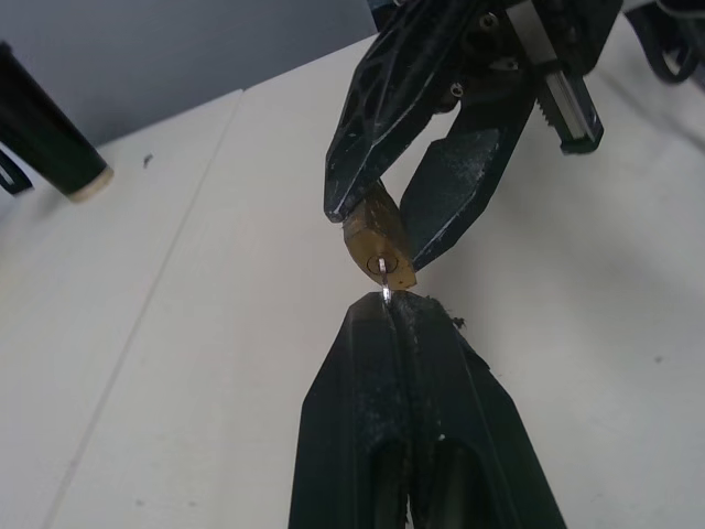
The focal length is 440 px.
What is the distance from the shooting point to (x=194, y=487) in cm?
20.4

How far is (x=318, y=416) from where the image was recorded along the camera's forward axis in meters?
0.06

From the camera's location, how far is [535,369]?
0.18m

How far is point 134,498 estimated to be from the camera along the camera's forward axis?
211 mm

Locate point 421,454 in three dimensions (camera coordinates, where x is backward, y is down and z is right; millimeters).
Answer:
(-60, 26, 9)

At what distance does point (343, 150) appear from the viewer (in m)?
0.11

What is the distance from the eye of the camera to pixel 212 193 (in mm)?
407

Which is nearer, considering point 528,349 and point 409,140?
point 409,140

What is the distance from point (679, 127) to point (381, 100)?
22.5 centimetres

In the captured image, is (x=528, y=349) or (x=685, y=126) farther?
(x=685, y=126)

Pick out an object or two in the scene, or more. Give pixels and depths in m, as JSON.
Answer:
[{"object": "key", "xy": [383, 276], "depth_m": 0.105}]

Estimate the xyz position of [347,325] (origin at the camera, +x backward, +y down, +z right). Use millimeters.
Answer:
(-81, 11, -1)

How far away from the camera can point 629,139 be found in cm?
24.7

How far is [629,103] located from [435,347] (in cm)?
27.4

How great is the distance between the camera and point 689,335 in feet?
0.55

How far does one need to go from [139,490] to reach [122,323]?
0.456 feet

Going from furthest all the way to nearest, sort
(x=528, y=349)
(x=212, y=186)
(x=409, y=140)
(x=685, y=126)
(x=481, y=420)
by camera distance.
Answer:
(x=212, y=186) > (x=685, y=126) > (x=528, y=349) > (x=409, y=140) > (x=481, y=420)

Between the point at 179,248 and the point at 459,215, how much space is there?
30.1cm
